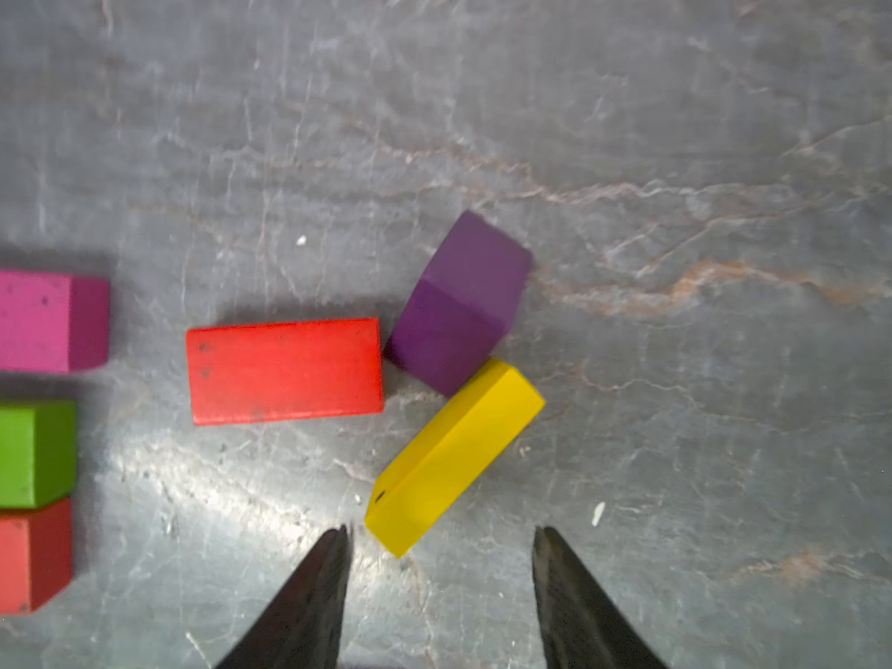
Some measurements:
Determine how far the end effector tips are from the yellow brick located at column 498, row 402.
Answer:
3.8 cm.
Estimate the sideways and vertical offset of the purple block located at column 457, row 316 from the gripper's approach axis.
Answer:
Right by 0.4 cm, up by 4.2 cm.
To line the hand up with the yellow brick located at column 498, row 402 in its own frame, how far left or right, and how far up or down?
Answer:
Right by 1.6 cm, up by 2.2 cm.
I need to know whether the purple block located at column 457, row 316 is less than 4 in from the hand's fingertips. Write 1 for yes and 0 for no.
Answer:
1
